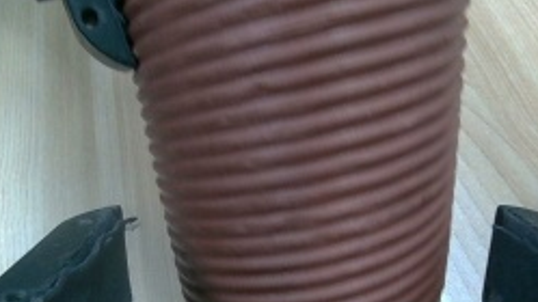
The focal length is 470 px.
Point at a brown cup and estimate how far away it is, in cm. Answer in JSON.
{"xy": [299, 42], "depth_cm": 7.9}
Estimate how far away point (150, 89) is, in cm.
9.7
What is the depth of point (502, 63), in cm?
22.3
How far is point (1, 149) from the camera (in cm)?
22.8
